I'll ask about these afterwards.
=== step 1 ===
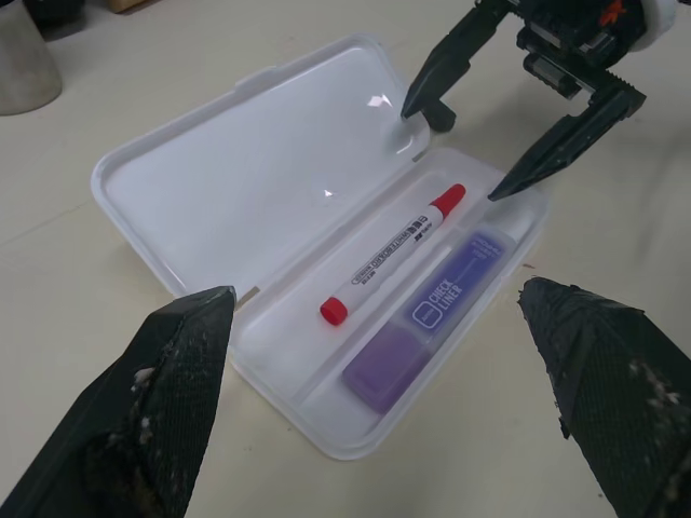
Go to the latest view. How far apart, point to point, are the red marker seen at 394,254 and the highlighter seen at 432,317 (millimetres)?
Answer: 50 mm
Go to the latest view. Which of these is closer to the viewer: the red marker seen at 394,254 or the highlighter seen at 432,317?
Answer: Closer: the highlighter
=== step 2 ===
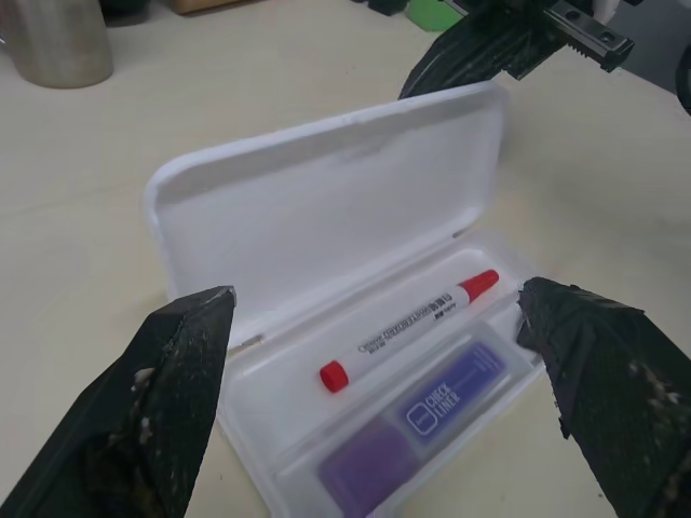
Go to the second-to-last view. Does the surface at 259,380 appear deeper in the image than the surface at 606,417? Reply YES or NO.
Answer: YES
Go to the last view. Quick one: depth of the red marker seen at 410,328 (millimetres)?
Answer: Estimated at 227 mm.
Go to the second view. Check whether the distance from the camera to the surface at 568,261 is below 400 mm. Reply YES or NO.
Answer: YES
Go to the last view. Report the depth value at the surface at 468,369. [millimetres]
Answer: Approximately 219 mm.
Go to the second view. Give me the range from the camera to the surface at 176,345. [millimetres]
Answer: Estimated at 70 mm.
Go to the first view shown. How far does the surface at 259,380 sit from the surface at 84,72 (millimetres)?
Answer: About 348 mm apart.
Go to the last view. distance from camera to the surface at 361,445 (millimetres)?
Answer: Roughly 187 mm from the viewpoint.
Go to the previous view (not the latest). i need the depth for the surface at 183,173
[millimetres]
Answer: Around 211 mm.
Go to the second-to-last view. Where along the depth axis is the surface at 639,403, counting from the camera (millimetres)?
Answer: Somewhere near 64 mm.
